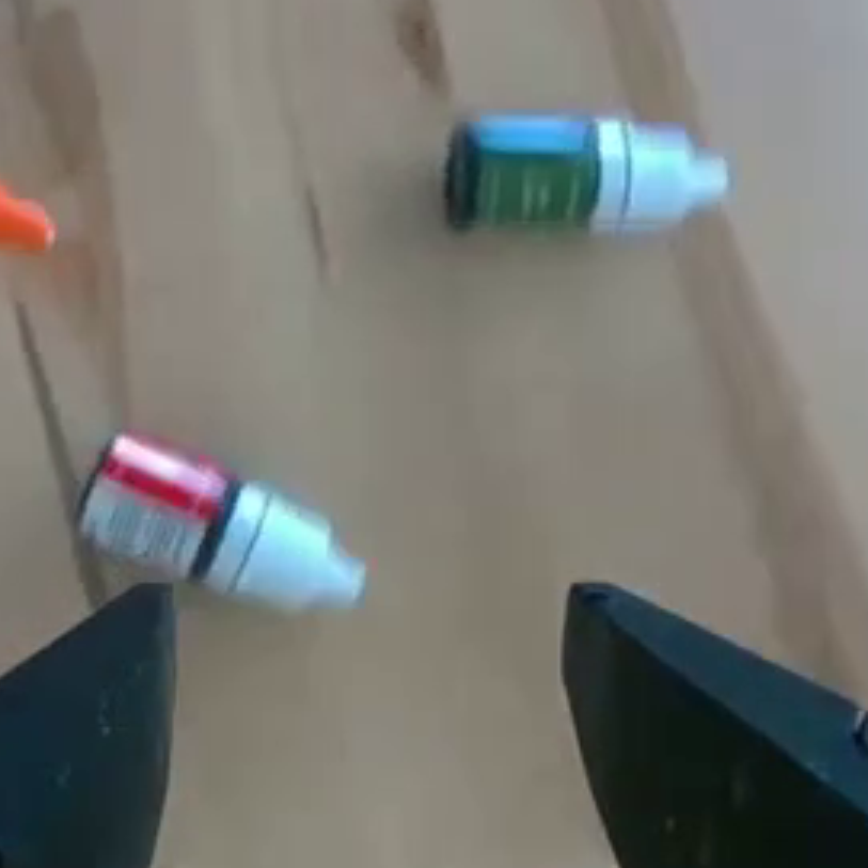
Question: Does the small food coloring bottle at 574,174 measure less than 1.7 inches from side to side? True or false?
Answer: True

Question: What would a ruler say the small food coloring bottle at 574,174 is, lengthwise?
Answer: 2.0 inches.

